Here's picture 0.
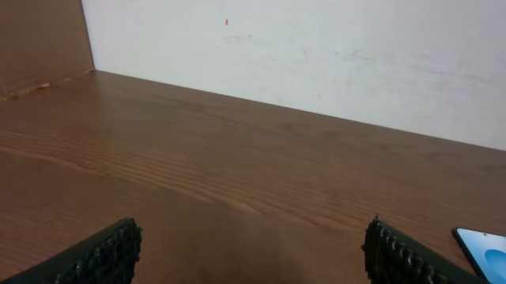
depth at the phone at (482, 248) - 30.8 centimetres
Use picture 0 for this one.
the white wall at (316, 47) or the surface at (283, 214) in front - The surface at (283, 214)
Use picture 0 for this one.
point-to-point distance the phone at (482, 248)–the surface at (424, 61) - 36.2 centimetres
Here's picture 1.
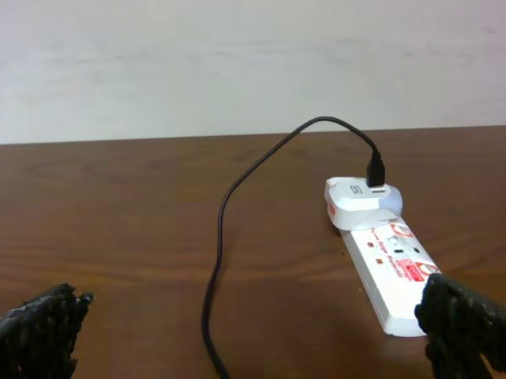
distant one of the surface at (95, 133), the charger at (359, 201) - The surface at (95, 133)
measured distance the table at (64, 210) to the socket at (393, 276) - 38.6 centimetres
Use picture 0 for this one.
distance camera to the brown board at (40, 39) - 51.7 centimetres
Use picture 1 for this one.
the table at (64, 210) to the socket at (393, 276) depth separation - 13.5 centimetres
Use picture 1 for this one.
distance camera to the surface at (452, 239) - 37.1 centimetres
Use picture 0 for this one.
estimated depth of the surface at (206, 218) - 30.5 centimetres
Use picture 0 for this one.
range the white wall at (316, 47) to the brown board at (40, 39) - 56.8 centimetres
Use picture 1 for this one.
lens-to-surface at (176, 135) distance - 61.4 centimetres
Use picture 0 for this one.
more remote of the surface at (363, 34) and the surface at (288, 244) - The surface at (363, 34)
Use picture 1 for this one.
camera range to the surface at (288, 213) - 41.6 centimetres
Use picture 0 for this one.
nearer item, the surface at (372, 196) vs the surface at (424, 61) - The surface at (372, 196)
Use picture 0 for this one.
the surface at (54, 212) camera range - 28.4 centimetres
